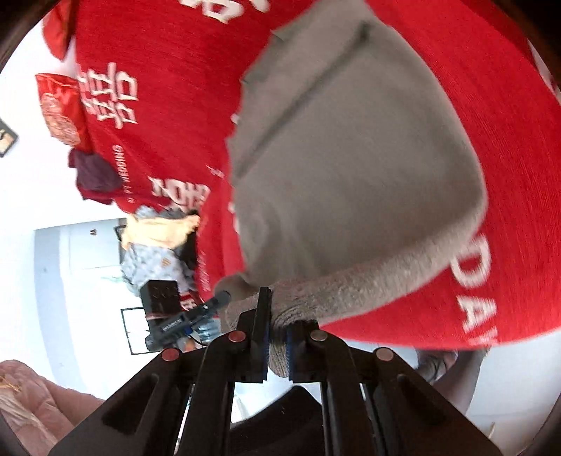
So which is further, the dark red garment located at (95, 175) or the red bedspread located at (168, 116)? the dark red garment
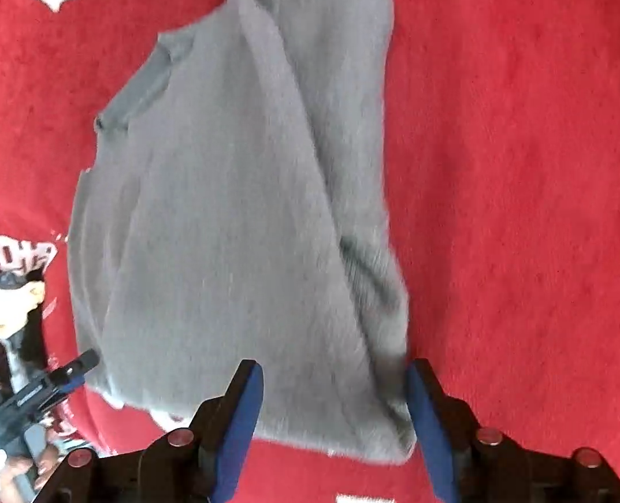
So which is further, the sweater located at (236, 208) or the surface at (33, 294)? the surface at (33, 294)
